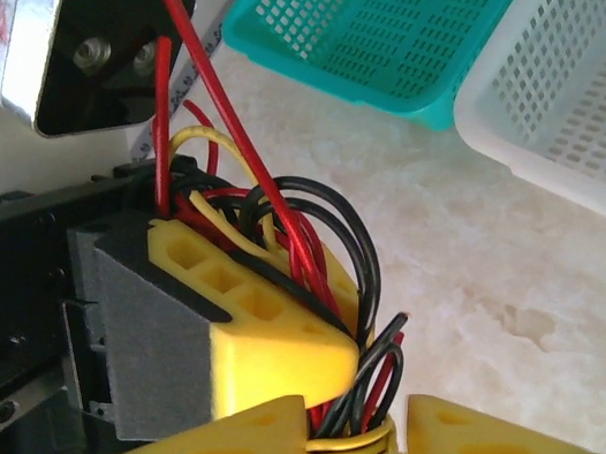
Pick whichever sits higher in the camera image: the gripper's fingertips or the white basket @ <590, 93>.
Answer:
the white basket @ <590, 93>
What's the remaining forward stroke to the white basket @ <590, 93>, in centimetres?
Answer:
32.0
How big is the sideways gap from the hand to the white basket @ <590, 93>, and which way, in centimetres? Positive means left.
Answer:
-19.6
